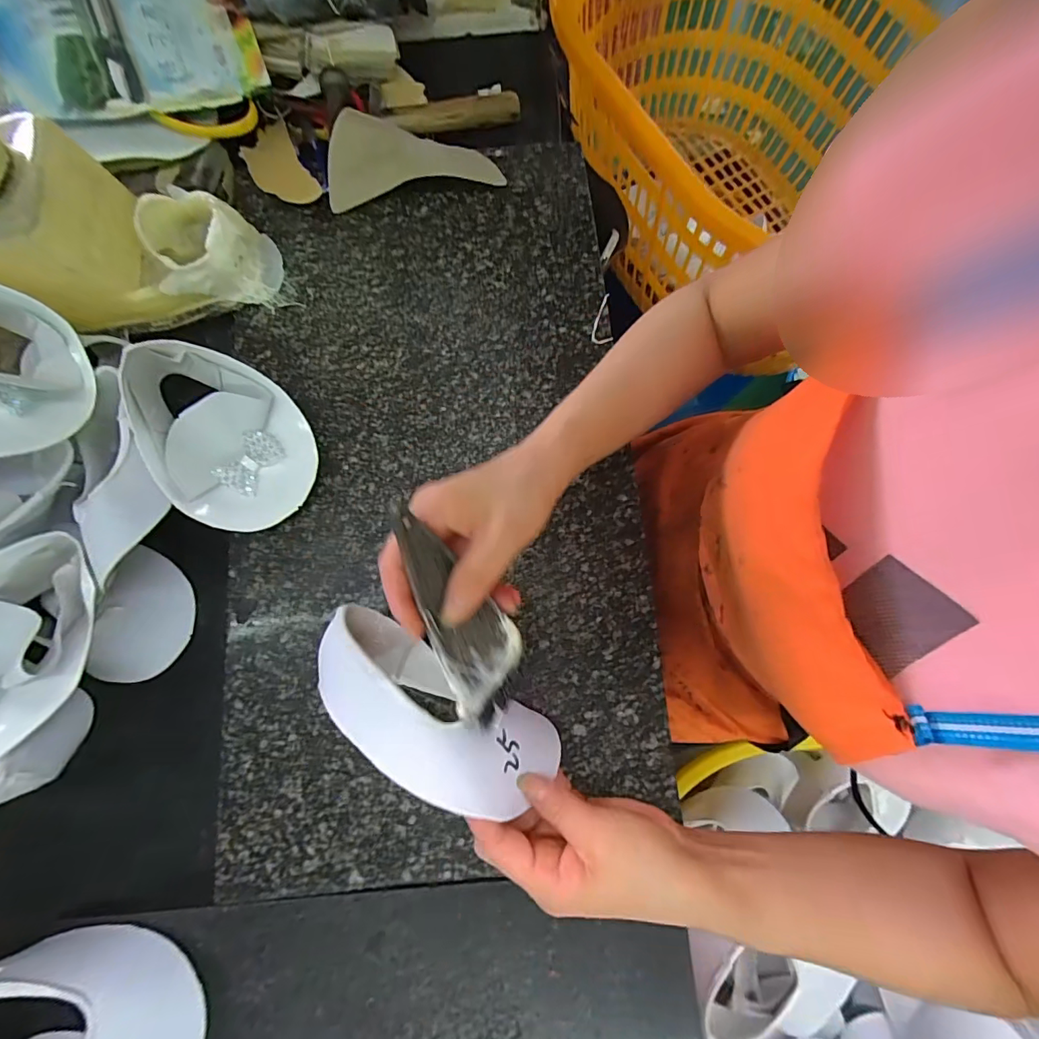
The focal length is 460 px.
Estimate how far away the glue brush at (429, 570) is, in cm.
25.7
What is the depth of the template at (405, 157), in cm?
43.7
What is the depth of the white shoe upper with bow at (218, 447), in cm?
38.6
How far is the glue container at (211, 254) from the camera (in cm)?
41.4
